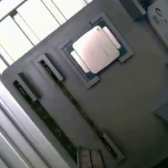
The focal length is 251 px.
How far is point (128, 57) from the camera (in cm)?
27.6
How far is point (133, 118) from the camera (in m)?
0.292
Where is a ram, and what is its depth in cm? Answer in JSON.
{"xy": [82, 112], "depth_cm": 29.2}
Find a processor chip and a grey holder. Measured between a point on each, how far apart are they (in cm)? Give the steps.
Processor chip: at (94, 49), depth ≈ 27.2 cm
Grey holder: at (133, 95), depth ≈ 29.0 cm
Difference across the image ≈ 6.9 cm
Depth difference = 29.0 − 27.2 = 1.8 cm
Total distance = √(difference across the image² + depth difference²) = √(6.9² + 1.8²) = 7.1 cm
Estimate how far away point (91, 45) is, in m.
0.272
